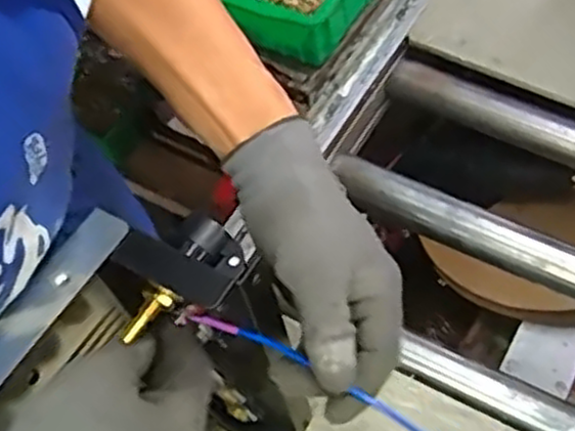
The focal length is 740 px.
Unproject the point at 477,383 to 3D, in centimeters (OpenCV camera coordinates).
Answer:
(16.6, 14.7, 63.1)

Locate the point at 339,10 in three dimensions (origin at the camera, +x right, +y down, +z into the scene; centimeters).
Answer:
(5.6, -21.5, 77.9)

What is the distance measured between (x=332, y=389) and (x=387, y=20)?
0.563 metres

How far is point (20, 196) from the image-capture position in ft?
1.077

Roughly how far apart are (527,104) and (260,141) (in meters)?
0.480

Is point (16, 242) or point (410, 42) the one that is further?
point (410, 42)

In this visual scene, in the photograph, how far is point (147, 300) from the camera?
40.0 centimetres

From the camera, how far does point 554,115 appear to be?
775 millimetres

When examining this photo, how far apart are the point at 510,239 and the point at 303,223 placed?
1.250ft

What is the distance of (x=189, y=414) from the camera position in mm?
382

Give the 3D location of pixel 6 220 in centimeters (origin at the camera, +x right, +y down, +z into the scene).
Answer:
(-11.2, 0.2, 32.1)

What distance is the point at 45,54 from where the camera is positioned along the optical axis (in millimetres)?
321

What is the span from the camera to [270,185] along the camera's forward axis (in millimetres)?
397

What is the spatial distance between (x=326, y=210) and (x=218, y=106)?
8.4 cm

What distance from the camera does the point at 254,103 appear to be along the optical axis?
41.6 cm

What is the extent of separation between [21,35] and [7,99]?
25 millimetres

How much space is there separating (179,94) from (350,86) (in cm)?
41.0

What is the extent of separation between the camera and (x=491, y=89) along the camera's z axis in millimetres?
798

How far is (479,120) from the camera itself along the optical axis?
807 mm
